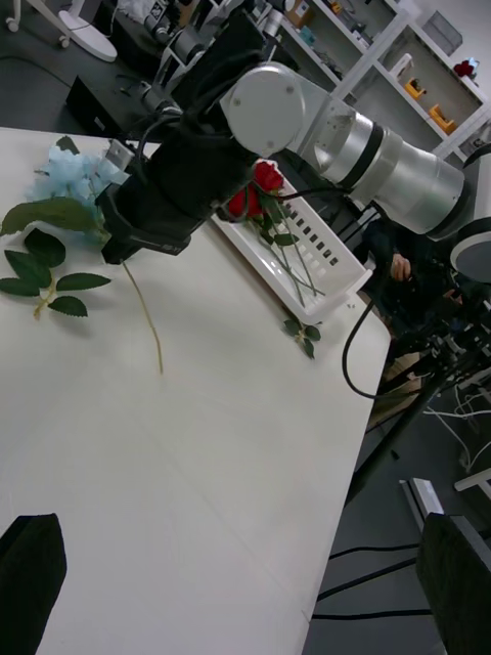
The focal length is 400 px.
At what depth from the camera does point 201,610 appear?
34.7cm

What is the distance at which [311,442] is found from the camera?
59.8 cm

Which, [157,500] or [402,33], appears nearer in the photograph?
[157,500]

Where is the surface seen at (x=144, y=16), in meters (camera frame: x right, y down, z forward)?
(-0.893, -2.819, 3.591)

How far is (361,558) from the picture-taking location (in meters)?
1.646

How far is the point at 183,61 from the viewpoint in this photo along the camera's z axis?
2130 mm

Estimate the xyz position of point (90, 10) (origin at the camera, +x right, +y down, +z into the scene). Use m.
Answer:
(-1.254, -2.605, 3.256)

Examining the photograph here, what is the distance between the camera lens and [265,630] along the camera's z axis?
37.4 cm

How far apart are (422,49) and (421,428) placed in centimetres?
458.2

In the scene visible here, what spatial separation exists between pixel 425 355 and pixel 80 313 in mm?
1113

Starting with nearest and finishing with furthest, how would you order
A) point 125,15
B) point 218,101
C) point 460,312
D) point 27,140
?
1. point 218,101
2. point 27,140
3. point 460,312
4. point 125,15

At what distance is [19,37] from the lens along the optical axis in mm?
2404

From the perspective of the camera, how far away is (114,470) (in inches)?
14.68

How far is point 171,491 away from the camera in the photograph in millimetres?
398

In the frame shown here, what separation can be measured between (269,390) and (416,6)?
19.391 ft

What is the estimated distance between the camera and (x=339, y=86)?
523.9cm

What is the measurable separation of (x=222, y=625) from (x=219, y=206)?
0.398 meters

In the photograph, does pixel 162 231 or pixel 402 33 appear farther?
pixel 402 33

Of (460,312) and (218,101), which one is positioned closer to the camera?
(218,101)

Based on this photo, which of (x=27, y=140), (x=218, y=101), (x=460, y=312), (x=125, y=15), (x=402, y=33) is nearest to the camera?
(x=218, y=101)

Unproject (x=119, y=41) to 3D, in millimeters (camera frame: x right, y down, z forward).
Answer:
(-1011, -2334, 3230)

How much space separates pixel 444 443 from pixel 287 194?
261.8 centimetres

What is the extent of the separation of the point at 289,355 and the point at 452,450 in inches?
108.65
